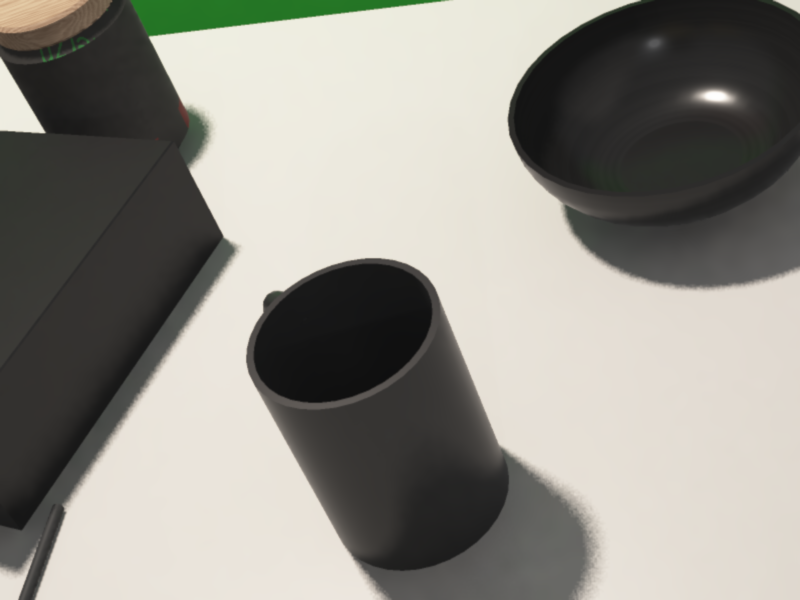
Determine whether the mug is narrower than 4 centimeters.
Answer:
Nope.
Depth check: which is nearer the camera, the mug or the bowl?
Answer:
The mug.
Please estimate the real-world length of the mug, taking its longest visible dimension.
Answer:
12.5 centimeters.
